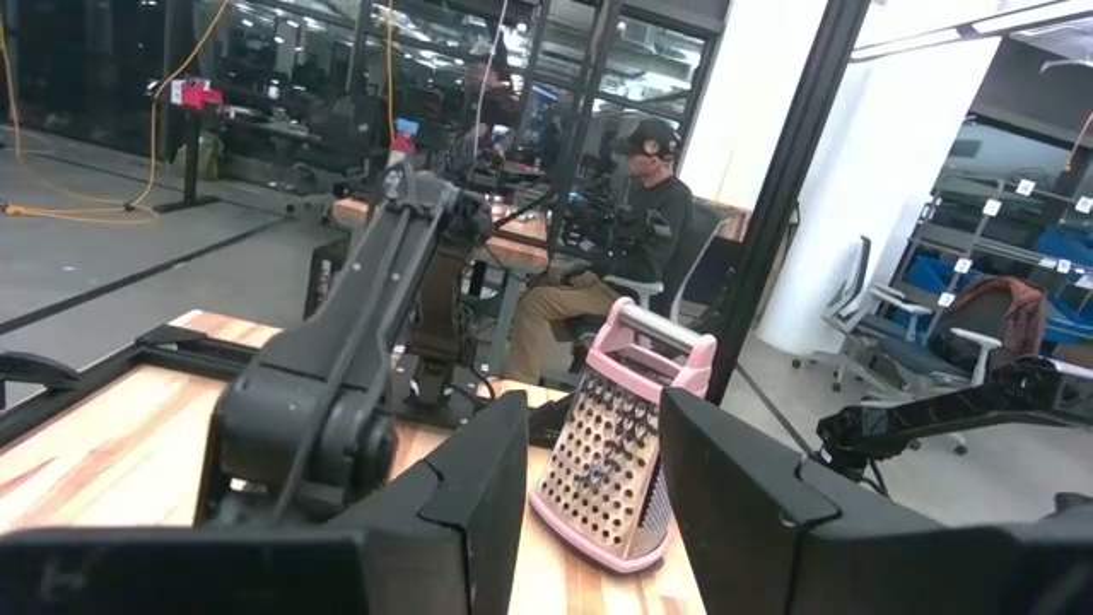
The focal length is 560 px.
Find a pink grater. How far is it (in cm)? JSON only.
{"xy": [624, 436], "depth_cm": 55.0}
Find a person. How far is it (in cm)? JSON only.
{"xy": [641, 204], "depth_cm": 207.1}
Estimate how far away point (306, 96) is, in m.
4.23
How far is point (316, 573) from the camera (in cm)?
3.5
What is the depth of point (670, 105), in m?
4.24
